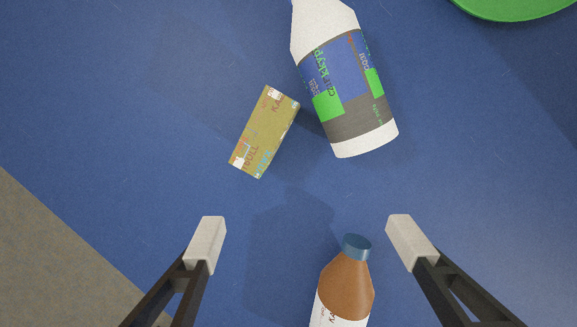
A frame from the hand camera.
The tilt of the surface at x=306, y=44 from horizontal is 38 degrees.
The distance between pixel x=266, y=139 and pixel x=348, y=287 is 6.7 inches.
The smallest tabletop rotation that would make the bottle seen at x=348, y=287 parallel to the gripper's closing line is 81 degrees.
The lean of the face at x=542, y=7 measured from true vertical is 68 degrees.
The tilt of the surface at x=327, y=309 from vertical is 47 degrees.
